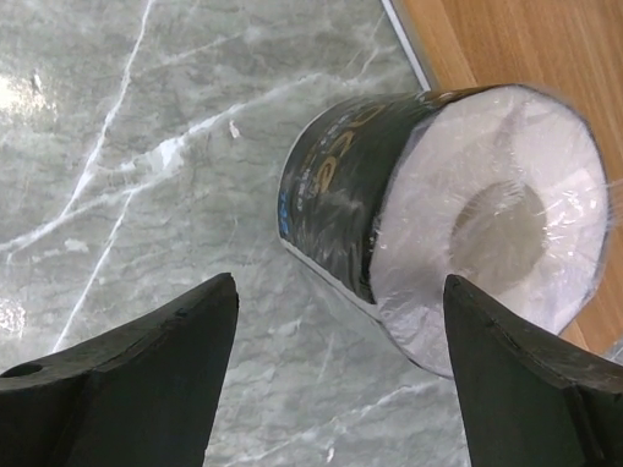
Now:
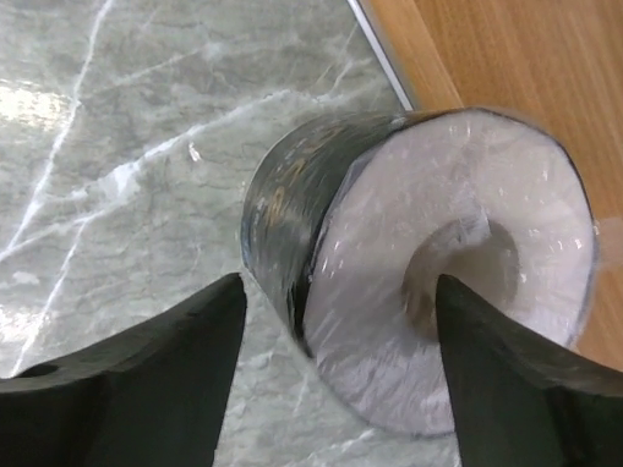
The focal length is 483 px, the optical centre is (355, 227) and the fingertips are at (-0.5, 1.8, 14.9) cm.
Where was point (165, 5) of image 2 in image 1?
out of view
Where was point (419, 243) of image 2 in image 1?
[467, 202]
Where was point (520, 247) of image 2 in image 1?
[549, 209]
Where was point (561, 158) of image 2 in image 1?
[584, 131]
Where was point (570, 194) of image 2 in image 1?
[590, 163]
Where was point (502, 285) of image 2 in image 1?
[532, 244]
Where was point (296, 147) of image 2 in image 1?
[338, 123]
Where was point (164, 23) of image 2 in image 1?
[210, 7]
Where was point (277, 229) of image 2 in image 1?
[331, 194]
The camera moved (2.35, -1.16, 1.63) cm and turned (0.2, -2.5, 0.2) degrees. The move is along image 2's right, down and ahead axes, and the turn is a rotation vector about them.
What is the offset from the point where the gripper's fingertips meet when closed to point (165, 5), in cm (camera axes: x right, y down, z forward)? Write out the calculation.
Same point in image 1: out of view, so can't triangulate
Depth ≈ 19.3 cm
Right of the camera ≈ -7.7 cm
Down from the camera ≈ -9.0 cm
Offset = (right, down, depth) - fingertips = (-7.7, -9.0, 19.3) - (-0.5, 1.8, 14.9) = (-7.2, -10.8, 4.4) cm
Between the fingers? no
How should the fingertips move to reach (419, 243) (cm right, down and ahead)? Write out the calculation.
Same point in image 1: (467, 202)
Lens distortion: small
With the camera's turn undone = (467, 202) rotated by (-0.2, 2.5, -0.2) degrees = (489, 203)
Disparity in x = 489 - 419 = 70 px
Pixels from centre = 489 - 355 = 134 px
Depth = (focal length * move right - pixels from centre * move ahead) / disparity = (483 * 2.35 - 134 * 1.63) / 70 = (1135.05 - 218.42) / 70 = 916.63 / 70 = 13.1 cm
Right of the camera = (x - centre x) * depth / focal length = (419 - 355) * 13.1 / 483 = 1.7 cm
Down from the camera = (y - centre y) * depth / focal length = (243 - 227) * 13.1 / 483 = 0.4 cm
Offset = (right, down, depth) - fingertips = (1.7, 0.4, 13.1) - (-0.5, 1.8, 14.9) = (2.2, -1.4, -1.8) cm
Between the fingers? no
